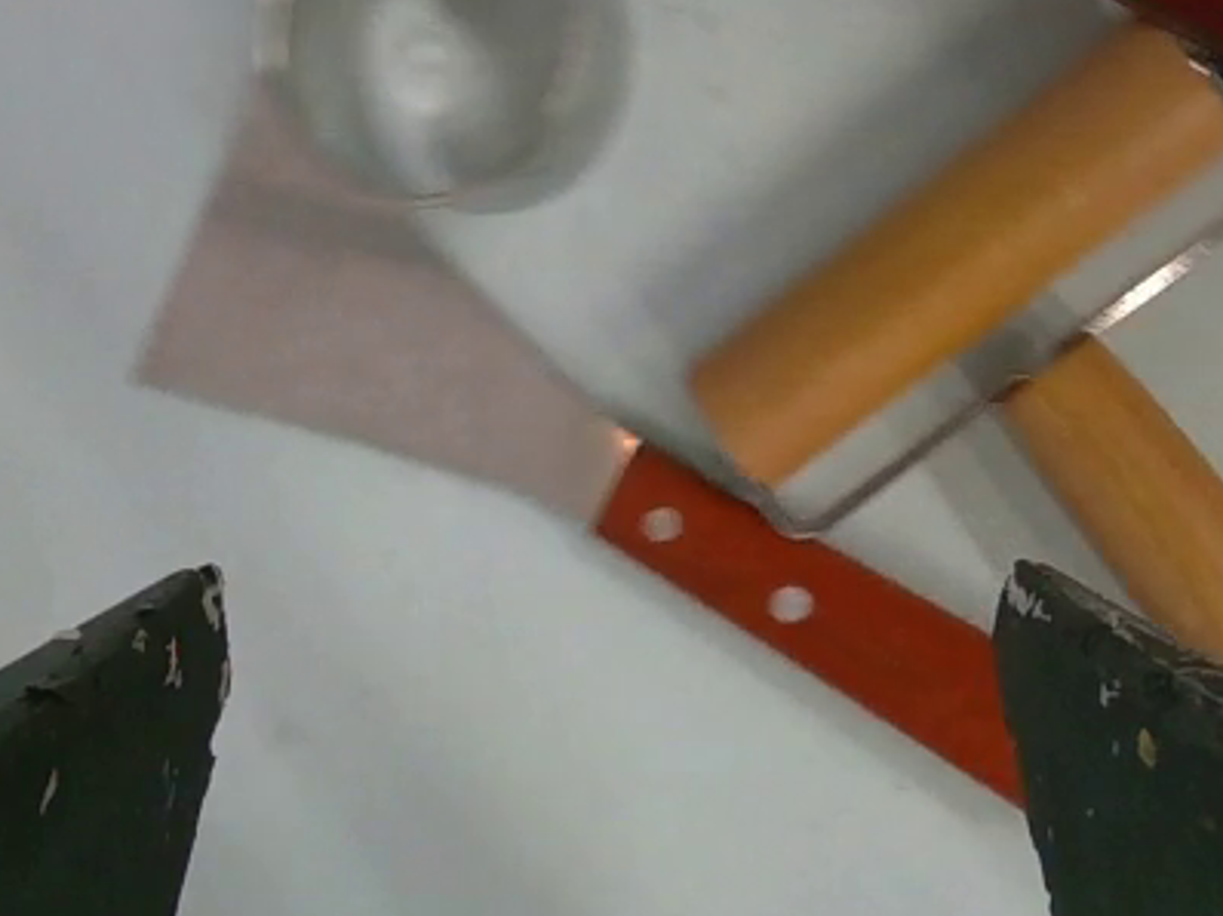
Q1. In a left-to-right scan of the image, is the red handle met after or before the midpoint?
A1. after

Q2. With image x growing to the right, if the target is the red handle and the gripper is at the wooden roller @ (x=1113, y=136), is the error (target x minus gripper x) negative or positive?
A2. negative

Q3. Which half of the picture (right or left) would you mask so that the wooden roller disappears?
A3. right

